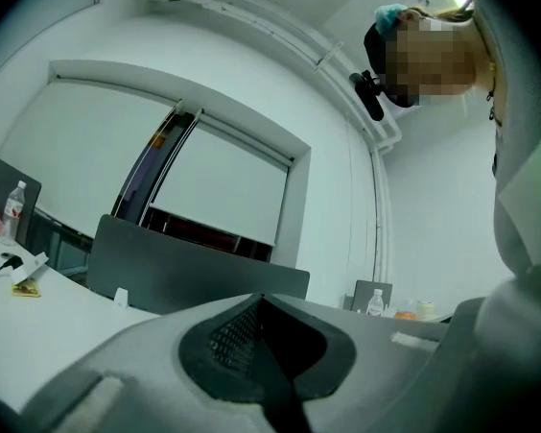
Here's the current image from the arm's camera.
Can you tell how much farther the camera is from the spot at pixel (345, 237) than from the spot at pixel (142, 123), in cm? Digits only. 44.3
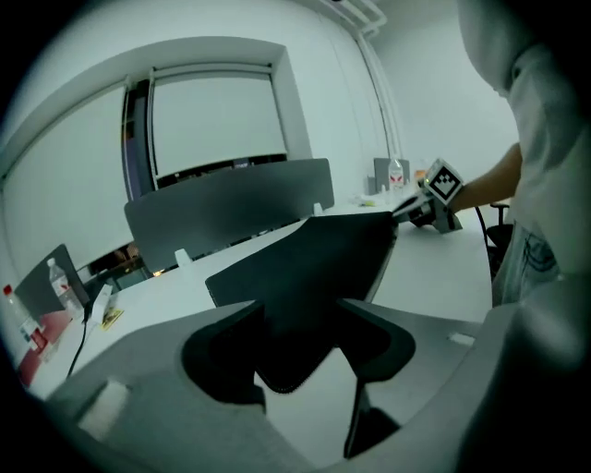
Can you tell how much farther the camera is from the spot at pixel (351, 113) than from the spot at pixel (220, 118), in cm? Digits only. 22.1
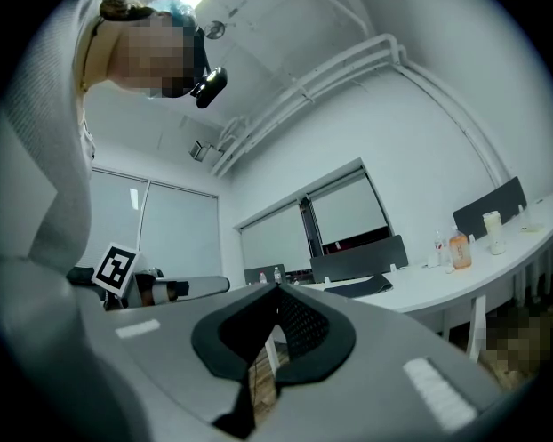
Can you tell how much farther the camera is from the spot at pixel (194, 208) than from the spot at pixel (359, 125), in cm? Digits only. 87.6
